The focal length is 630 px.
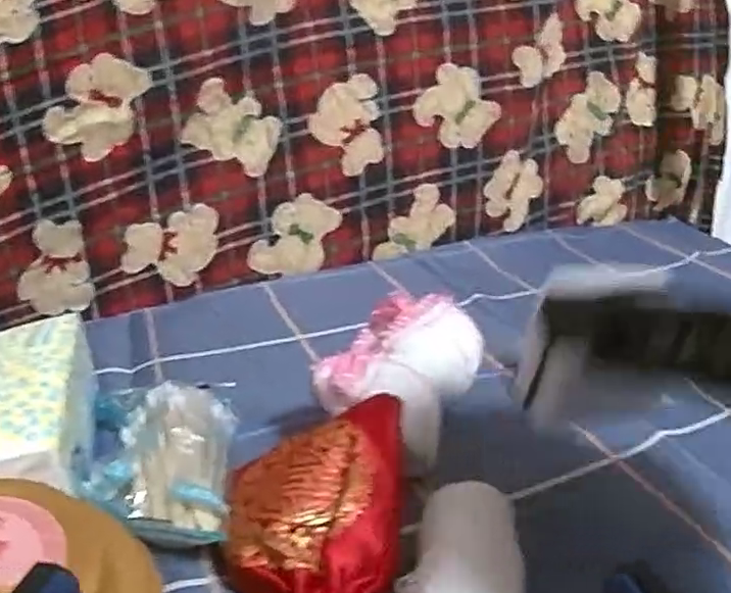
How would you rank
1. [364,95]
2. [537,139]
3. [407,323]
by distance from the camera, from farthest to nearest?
[537,139] > [364,95] > [407,323]

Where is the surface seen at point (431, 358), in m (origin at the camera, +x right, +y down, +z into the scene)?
(0.029, 0.027, 0.275)

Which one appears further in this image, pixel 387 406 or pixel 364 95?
pixel 364 95

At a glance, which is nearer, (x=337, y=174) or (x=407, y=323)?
(x=407, y=323)

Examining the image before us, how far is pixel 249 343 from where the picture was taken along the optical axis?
384mm

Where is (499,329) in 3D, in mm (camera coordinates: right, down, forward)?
(86, 20, 392)

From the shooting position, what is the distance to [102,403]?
29.4 centimetres

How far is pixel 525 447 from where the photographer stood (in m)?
0.27

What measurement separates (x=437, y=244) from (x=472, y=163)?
0.255 ft

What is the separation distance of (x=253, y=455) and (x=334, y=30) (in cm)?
32.5

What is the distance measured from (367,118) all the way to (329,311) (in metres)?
0.16

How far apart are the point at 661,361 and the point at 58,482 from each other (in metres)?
0.20

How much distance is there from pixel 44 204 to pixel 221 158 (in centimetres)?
13.2

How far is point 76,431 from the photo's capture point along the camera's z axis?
24.1 cm

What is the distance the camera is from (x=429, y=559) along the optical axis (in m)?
0.18

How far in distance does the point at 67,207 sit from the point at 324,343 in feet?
0.68

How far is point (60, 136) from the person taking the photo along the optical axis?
38.0 centimetres

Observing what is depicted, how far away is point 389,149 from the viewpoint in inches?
19.61

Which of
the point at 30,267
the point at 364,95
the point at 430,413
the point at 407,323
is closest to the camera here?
the point at 430,413

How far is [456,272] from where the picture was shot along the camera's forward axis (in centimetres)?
48.5

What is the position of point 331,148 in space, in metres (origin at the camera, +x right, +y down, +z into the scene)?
(-0.026, -0.116, 0.479)

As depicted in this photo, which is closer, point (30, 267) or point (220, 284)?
point (30, 267)

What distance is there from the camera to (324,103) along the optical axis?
18.25 inches
